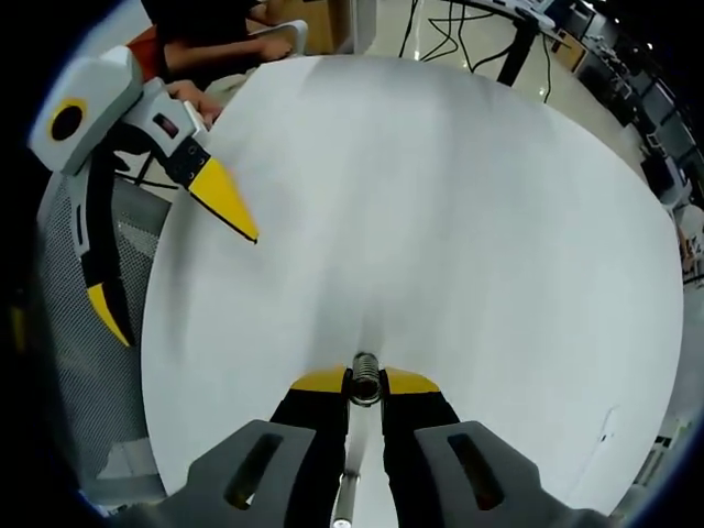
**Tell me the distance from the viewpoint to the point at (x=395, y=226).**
173 millimeters

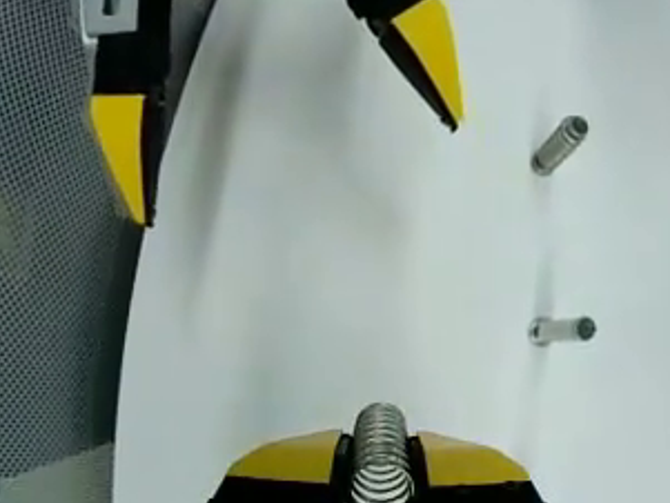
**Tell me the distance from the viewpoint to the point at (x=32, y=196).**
229 millimeters

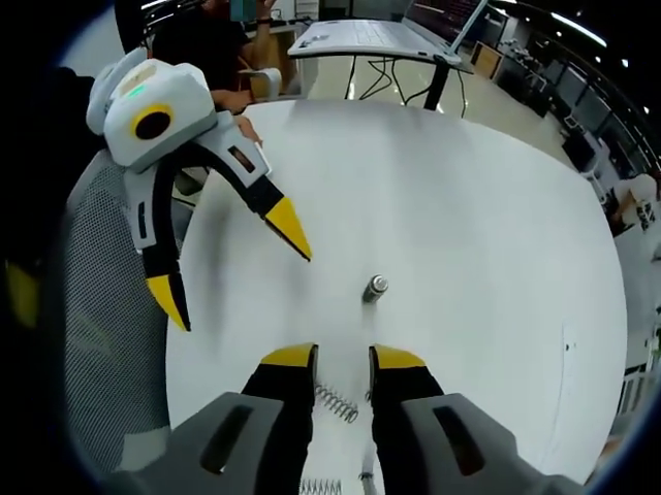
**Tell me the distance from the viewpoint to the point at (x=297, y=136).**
311 millimeters

